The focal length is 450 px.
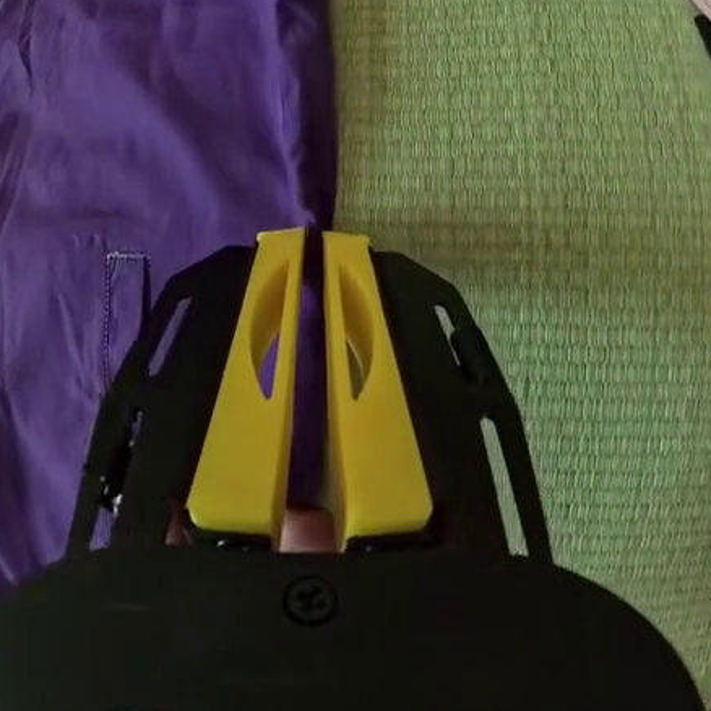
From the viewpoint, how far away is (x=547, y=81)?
0.16 m

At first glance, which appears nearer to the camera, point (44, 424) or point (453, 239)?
point (453, 239)

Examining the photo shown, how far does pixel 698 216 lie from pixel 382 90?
146 millimetres

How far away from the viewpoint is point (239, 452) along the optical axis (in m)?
0.07

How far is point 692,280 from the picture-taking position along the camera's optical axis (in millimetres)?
155

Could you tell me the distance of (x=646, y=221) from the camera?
15.6 cm

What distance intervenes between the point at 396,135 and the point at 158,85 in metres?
0.13

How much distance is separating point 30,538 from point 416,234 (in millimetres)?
322

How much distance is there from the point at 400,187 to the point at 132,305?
5.84 inches

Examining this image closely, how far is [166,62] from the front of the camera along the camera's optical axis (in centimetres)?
19.3

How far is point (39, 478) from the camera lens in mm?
254

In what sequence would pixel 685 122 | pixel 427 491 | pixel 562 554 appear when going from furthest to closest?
pixel 562 554
pixel 685 122
pixel 427 491

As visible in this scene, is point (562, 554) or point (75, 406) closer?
point (562, 554)

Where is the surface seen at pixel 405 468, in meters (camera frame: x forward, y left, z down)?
(0.073, -0.008, 0.018)

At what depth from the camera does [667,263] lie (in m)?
0.16

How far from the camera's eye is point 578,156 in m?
0.16

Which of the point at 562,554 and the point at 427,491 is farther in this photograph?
the point at 562,554

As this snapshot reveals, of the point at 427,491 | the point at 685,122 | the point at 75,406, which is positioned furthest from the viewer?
the point at 75,406

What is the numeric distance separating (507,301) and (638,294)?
0.05m

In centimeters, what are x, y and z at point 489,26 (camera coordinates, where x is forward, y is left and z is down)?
(15.8, -6.2, -13.8)

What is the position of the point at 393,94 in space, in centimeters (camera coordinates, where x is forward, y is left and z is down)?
(17.3, -1.8, -11.0)

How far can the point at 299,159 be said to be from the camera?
17.4 centimetres

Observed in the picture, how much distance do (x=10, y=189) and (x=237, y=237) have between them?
174 mm
